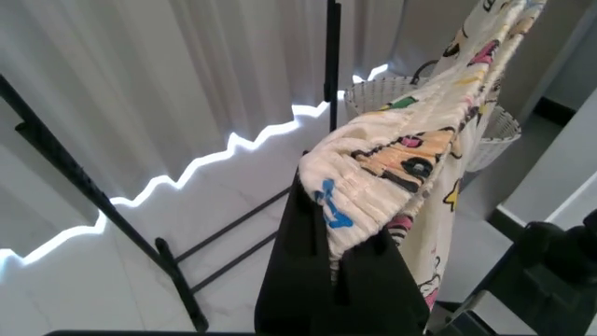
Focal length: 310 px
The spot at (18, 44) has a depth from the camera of 0.83 m.
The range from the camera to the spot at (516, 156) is 1.38 m.
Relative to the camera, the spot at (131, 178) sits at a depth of 1.24 m.
